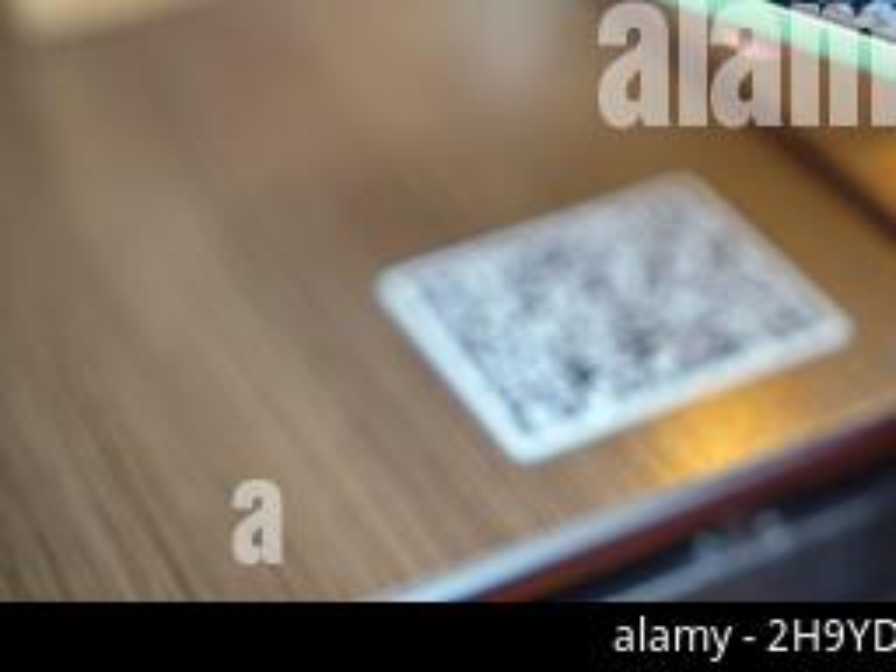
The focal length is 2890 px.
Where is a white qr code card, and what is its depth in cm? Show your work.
Location: (607, 313)
Endpoints: (411, 337), (820, 292)
Apparent span = sqrt((820 - 411)^2 + (337 - 292)^2) = 411 px
True span: about 7.2 cm
Depth = focal length * true span / apparent span = 2890 * 7.2 / 411 = 50.6 cm
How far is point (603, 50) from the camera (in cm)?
58.7
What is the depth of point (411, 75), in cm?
58.4
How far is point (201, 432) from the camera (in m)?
0.488
